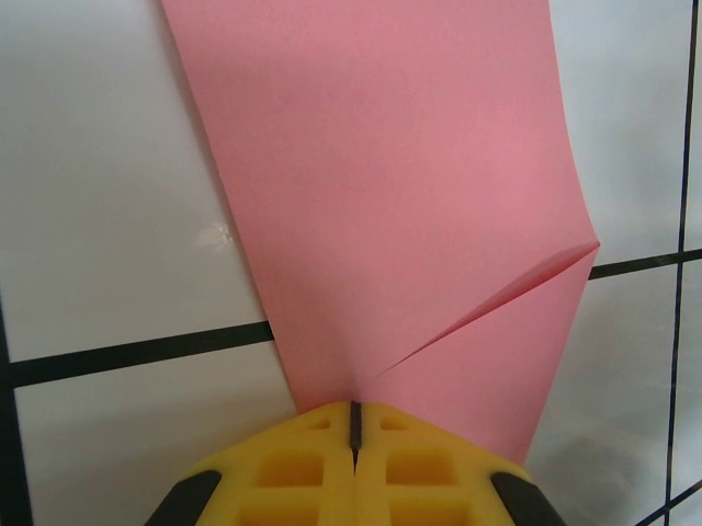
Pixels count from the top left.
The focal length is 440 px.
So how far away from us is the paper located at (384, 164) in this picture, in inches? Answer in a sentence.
From the lens, the paper located at (384, 164) is about 4in away.

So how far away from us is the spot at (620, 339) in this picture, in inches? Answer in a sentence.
From the lens, the spot at (620, 339) is about 6in away.

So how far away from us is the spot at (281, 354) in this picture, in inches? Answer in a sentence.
From the lens, the spot at (281, 354) is about 3in away.

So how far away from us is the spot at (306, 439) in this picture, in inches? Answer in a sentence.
From the lens, the spot at (306, 439) is about 3in away.

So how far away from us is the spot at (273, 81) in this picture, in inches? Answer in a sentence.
From the lens, the spot at (273, 81) is about 3in away.

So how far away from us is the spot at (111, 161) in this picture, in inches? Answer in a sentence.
From the lens, the spot at (111, 161) is about 3in away.

